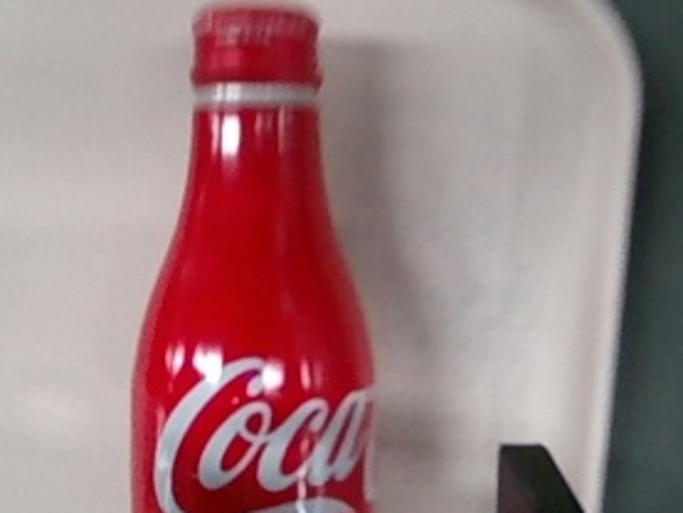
The spot at pixel (356, 127) — depth?
Its depth is about 23.7 centimeters.
Tell me how far it is between the spot at pixel (67, 178) and the bottle near (257, 383).
Close to 9.0 centimeters.
Figure out the depth difference between the spot at pixel (588, 351) and the closer bottle near (257, 383)
Roughly 4.2 centimeters.
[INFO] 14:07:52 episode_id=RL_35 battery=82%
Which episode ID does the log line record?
The log line records the episode ID RL_35.
What depth would a depth sensor at the camera report for the spot at pixel (615, 16)?
I'd estimate 22.9 centimeters.
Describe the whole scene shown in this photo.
A glossy red bottle with a red cap and white lettering lies against a pale, off-white surface that looks like a tray with a rounded corner. A dark greenish area is visible beyond the right edge of that surface. A dark, angular object pokes into view at the bottom right.
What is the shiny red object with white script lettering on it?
A Coca-Cola bottle
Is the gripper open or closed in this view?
It can't be told for certain, because only one dark piece that may be a gripper finger is in view.
